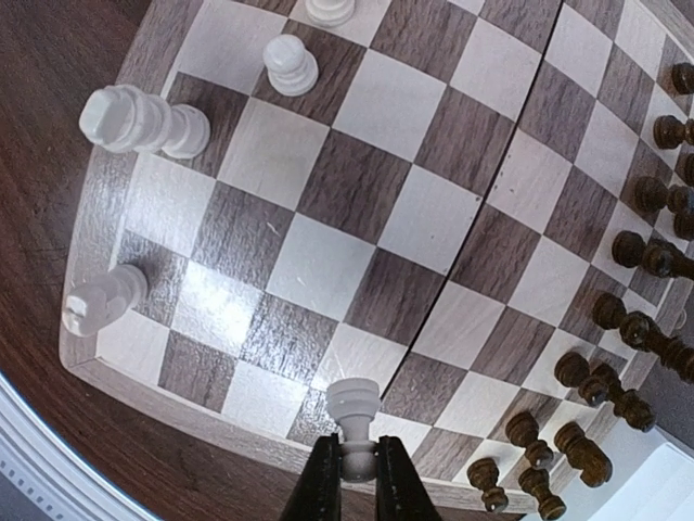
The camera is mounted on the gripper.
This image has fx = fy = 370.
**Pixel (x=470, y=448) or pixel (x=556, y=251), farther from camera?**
pixel (x=470, y=448)

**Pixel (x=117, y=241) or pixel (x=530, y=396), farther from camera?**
pixel (x=530, y=396)

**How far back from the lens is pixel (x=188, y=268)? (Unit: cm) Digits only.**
12.5

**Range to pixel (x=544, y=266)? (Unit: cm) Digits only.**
13.1

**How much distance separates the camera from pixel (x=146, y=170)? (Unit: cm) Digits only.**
11.6

